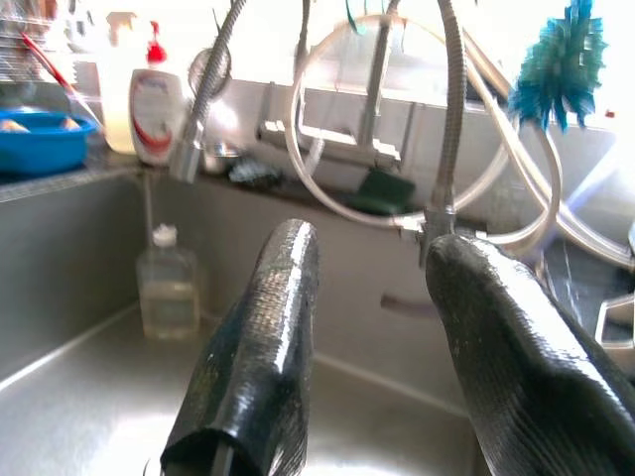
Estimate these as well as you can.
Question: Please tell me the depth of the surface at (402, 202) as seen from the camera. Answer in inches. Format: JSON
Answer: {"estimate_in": 19.3}

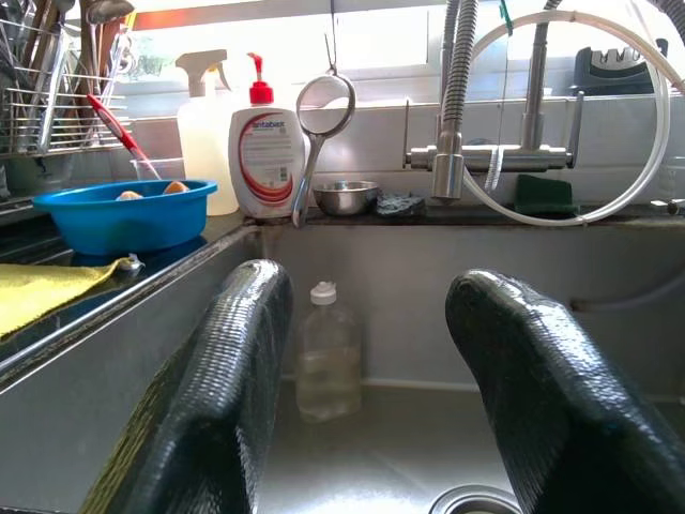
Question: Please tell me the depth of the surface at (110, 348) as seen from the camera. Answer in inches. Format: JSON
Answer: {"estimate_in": 11.4}

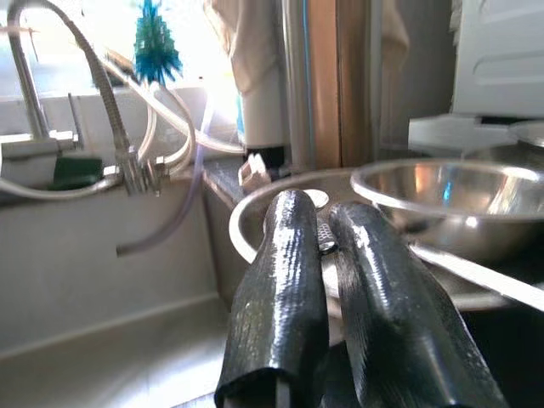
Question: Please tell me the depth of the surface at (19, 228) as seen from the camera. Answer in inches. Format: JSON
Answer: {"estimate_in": 19.1}

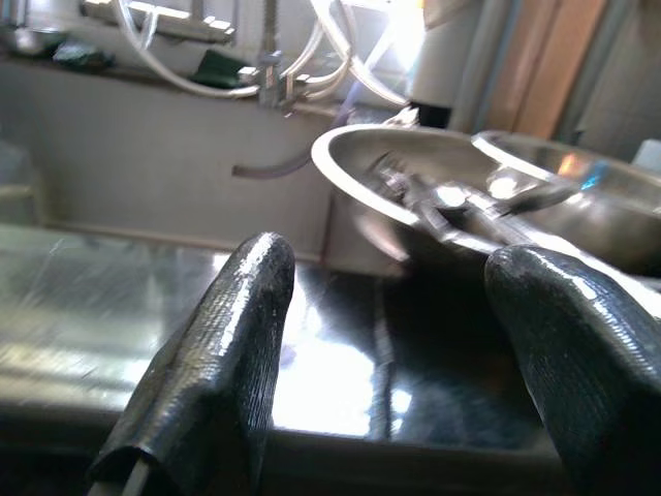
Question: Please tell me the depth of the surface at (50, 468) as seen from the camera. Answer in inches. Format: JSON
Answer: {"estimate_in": 4.1}

